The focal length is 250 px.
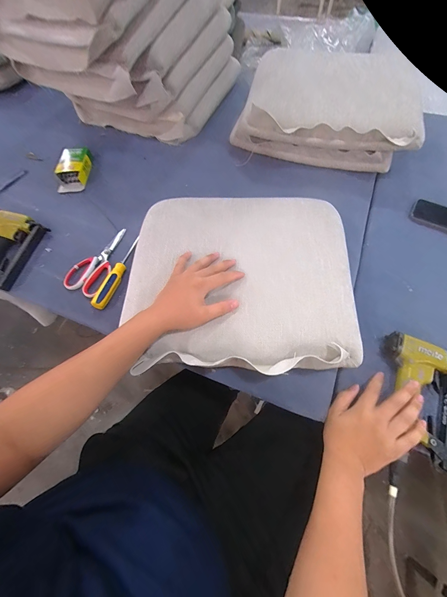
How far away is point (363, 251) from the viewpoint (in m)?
0.61

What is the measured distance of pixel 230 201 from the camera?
594 millimetres

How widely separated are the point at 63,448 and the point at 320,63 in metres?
1.74

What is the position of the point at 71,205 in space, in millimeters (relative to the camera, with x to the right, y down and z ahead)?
(-431, -264, 707)

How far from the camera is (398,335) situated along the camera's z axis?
1.513 ft

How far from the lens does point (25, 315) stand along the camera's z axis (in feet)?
4.50

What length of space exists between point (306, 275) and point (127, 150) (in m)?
0.70

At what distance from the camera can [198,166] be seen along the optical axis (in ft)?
2.52

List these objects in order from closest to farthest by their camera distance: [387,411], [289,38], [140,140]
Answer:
[387,411] → [140,140] → [289,38]

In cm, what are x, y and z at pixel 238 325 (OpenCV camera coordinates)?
(2.6, 4.9, 45.0)

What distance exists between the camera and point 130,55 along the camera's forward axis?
0.60 meters

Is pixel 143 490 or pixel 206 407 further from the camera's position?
pixel 206 407

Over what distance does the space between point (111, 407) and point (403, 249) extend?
128.5cm

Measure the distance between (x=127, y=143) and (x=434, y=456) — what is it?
3.507 ft

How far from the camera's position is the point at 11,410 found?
1.090 feet

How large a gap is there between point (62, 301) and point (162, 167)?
48.2 centimetres

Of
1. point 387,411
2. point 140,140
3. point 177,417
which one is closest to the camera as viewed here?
point 387,411

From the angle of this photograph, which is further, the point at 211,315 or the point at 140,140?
the point at 140,140

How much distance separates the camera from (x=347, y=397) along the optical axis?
0.45m

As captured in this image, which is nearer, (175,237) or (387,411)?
(387,411)

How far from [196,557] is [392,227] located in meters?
0.76

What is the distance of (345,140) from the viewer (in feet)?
2.10

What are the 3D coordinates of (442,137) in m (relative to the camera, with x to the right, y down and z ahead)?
(0.660, -0.483, 0.754)
